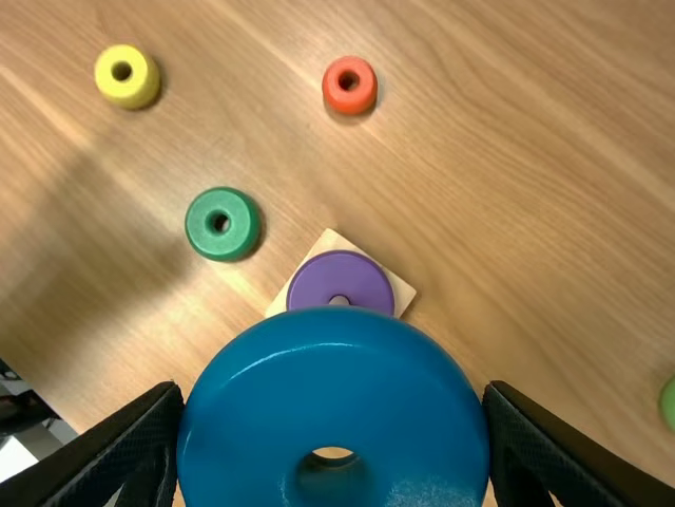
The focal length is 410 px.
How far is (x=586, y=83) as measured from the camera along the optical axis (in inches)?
12.83

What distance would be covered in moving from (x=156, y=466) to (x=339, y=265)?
22.7cm

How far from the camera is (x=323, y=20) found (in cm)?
33.7

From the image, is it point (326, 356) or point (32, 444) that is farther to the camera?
point (32, 444)

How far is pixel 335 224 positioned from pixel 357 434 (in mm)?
256

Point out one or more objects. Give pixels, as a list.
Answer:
- purple ring (342, 280)
- dark blue ring (332, 386)

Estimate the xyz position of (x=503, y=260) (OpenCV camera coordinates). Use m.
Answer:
(0.137, 0.004, 0.324)

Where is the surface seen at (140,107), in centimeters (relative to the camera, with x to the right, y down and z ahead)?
(-16.0, -12.5, 34.1)

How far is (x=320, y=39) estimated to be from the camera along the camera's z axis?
0.337 metres

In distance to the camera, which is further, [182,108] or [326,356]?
[182,108]

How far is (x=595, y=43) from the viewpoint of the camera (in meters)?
0.327

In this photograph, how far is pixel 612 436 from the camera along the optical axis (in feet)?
1.034

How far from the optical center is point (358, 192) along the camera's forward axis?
0.331m

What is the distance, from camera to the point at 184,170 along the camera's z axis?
338 mm

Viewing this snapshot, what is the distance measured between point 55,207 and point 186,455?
1.125 ft

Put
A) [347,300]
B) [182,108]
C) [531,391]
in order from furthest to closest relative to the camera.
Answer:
[182,108], [531,391], [347,300]

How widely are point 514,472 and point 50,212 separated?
39.1 centimetres

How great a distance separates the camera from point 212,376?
0.273 feet
